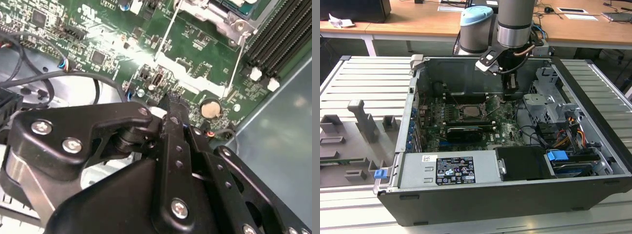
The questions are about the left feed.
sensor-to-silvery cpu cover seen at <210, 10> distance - 16.5 centimeters
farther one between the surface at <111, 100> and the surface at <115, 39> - the surface at <111, 100>
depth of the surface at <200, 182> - 9.0 centimeters
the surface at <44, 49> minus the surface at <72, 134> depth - 12.6 centimeters
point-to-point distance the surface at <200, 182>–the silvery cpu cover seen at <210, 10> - 13.7 centimeters
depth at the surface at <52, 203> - 6.0 centimeters
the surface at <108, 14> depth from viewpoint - 17.8 centimeters
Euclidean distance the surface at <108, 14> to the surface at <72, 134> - 14.1 centimeters
